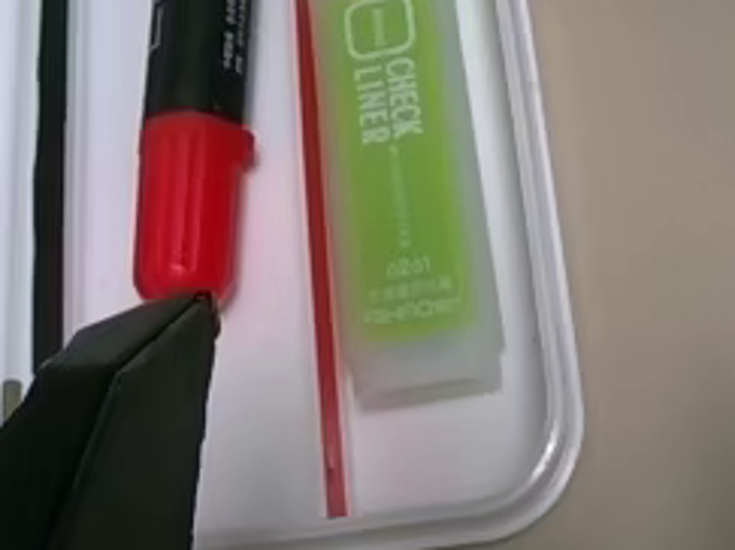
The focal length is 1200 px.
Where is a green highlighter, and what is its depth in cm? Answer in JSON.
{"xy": [415, 297], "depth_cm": 18.5}
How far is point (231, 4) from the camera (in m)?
0.211
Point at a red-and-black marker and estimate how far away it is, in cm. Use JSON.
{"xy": [195, 146], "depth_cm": 20.2}
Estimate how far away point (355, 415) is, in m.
0.190
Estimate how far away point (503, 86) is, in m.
0.207
